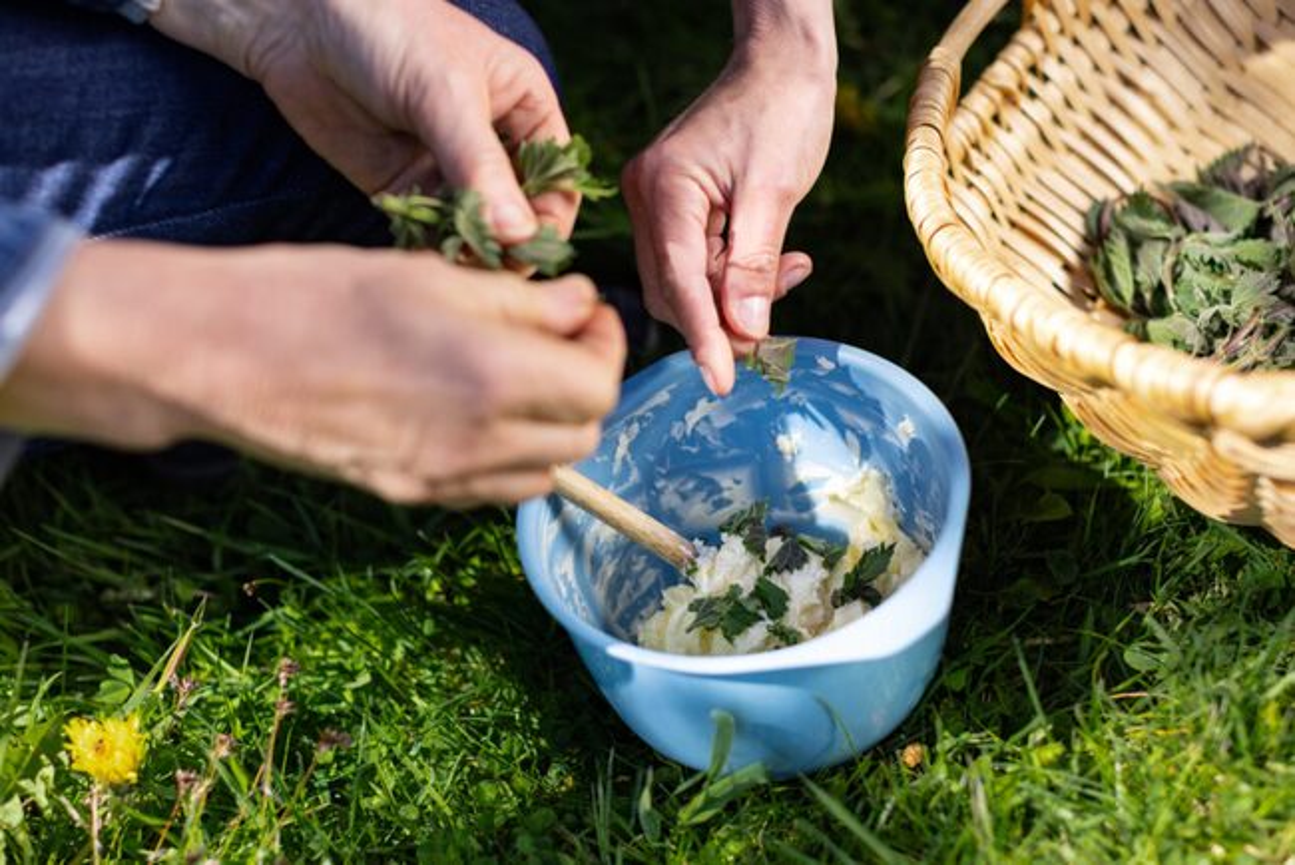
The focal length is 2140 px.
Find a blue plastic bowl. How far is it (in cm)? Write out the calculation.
Location: (702, 491)
Edge pixels: (626, 722), (901, 371)
Apparent span = √((901 − 626)² + (722 − 371)²) = 446 px
Real span ≈ 19.1 cm
Distance = focal length × real span / apparent span = 2140 × 19.1 / 446 = 91.6 cm
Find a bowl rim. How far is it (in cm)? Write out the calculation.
Location: (835, 640)
Edge pixels: (540, 596), (963, 513)
Apparent span = √((963 − 540)² + (596 − 513)²) = 431 px
Real span ≈ 16.5 cm
Distance = focal length × real span / apparent span = 2140 × 16.5 / 431 = 81.9 cm
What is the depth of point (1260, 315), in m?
0.956
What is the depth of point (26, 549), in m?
1.079
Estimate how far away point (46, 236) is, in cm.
71.3
